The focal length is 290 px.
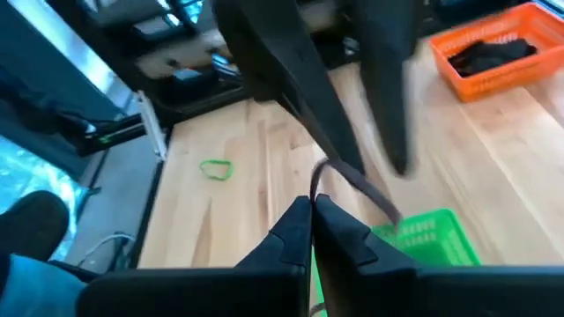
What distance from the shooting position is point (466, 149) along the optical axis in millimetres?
380

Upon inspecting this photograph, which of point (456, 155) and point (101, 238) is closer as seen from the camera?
point (456, 155)

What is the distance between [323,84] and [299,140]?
402 millimetres

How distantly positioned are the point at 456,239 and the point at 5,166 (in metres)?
2.447

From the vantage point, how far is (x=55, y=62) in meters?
2.077

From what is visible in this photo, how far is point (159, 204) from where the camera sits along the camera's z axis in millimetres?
522

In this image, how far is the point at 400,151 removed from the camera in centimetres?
8.7

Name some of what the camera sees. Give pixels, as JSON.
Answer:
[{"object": "thin dark rubber band", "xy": [359, 181]}]

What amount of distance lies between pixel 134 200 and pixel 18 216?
35.87 inches

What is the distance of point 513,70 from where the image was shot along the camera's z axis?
1.235 feet

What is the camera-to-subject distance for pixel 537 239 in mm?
294

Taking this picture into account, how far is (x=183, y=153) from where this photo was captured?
588 millimetres

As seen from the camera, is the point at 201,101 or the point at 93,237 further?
the point at 93,237

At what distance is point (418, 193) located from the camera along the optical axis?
368 millimetres

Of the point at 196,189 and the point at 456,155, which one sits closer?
the point at 456,155

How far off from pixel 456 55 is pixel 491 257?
1.014 feet

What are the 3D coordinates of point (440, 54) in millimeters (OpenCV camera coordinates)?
(226, -156, 422)

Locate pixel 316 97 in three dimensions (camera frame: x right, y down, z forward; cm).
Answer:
(1.0, -2.0, 9.5)
